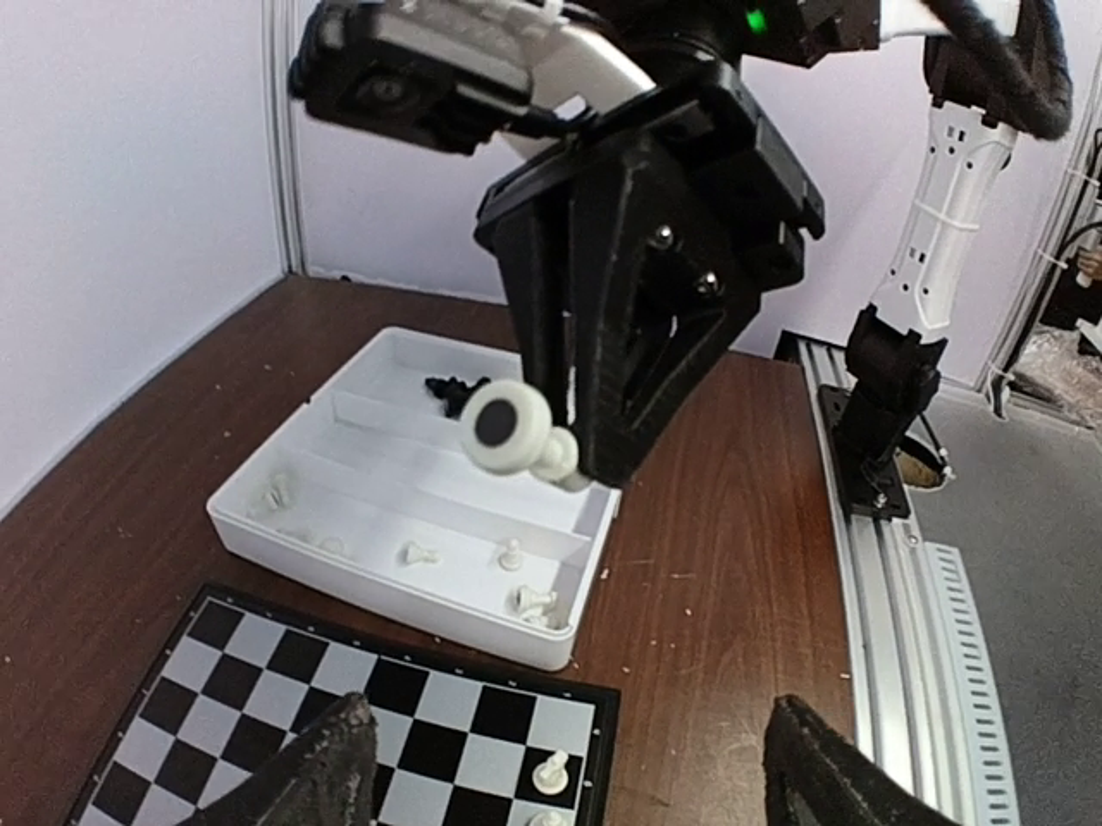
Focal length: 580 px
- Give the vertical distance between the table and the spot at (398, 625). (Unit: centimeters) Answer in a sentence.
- Its height is 0.0 cm.
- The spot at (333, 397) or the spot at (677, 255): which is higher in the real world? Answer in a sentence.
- The spot at (677, 255) is higher.
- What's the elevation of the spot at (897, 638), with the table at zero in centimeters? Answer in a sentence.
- Its height is 0.0 cm.
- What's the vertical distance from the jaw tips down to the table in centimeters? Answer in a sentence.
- I'd estimate 22.3 cm.
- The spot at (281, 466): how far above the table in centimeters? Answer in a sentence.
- It's 1.7 cm up.
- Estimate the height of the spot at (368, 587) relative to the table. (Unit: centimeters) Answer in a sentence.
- Its height is 2.7 cm.
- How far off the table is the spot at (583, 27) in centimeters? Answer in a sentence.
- Its height is 32.6 cm.
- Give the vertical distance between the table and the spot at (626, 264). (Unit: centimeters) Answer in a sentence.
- It's 27.1 cm up.
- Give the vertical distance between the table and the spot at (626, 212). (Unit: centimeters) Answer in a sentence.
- Its height is 28.2 cm.
